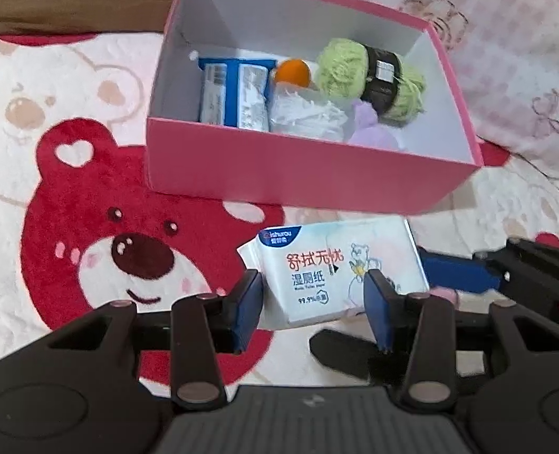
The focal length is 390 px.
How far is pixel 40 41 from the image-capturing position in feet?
1.215

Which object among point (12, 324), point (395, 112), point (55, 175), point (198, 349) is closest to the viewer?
point (198, 349)

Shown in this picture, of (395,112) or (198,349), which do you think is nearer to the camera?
(198,349)

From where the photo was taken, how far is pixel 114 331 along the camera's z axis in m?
0.082

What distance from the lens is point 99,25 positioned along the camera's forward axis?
1.241 ft

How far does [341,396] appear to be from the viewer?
0.206 feet

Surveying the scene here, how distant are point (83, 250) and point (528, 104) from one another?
0.553 metres

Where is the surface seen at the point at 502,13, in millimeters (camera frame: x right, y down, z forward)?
(269, -256, 371)

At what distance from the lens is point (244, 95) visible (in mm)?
372

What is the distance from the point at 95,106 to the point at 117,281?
0.606ft

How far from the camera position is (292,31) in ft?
1.348

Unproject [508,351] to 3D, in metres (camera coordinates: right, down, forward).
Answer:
(0.046, 0.027, 0.068)

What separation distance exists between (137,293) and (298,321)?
0.653 feet

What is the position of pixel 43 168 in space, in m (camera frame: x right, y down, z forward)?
(-0.223, -0.050, 0.320)

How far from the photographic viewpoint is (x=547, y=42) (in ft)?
1.261

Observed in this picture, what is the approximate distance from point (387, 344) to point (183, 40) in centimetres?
41.0

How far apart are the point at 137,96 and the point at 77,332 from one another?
1.152 ft

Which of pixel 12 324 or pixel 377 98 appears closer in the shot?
pixel 12 324

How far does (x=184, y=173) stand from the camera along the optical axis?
0.315 meters

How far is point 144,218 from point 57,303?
0.109m

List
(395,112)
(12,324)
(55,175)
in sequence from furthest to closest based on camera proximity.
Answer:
(395,112)
(55,175)
(12,324)

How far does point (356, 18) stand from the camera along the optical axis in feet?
1.297

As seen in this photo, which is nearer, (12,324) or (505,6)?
(12,324)
